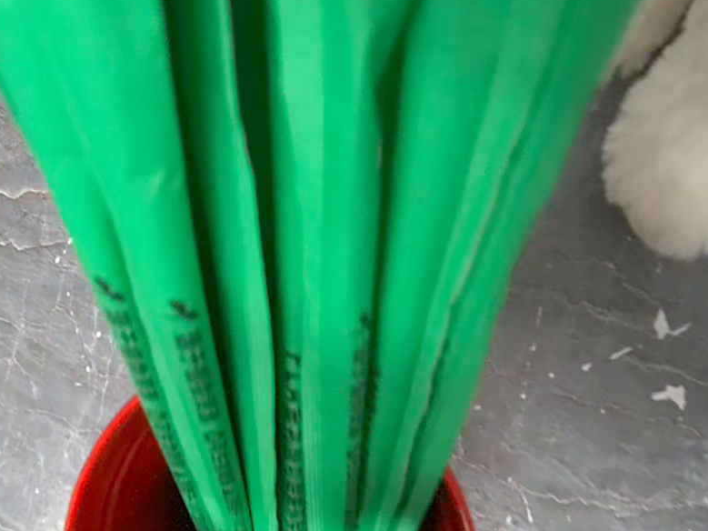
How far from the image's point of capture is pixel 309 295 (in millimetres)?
75

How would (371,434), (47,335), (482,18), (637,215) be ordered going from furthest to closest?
(47,335) > (637,215) > (371,434) > (482,18)

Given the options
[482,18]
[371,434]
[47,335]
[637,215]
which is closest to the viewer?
[482,18]

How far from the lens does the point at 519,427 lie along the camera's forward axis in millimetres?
234

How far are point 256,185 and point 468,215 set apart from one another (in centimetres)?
2.3

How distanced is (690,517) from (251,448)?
190 mm

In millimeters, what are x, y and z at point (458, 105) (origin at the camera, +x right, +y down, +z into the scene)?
(9, -13, 58)

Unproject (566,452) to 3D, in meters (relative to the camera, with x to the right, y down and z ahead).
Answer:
(0.079, 0.066, 0.231)

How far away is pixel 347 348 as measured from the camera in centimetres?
8.2

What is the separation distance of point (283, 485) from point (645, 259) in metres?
0.178

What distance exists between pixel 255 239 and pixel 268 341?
18 mm

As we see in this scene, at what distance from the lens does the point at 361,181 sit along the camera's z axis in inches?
2.48

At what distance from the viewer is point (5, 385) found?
9.84 inches

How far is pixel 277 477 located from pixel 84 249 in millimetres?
62

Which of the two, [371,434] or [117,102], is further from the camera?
[371,434]

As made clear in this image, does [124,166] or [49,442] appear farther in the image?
[49,442]

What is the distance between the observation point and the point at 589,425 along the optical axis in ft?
0.763

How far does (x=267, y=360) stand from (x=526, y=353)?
0.173 meters

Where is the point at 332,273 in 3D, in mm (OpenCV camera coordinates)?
(-3, 1, 71)

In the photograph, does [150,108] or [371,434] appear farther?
[371,434]

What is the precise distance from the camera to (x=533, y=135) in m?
0.061

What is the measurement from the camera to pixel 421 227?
0.068 metres

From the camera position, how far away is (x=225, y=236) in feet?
0.227
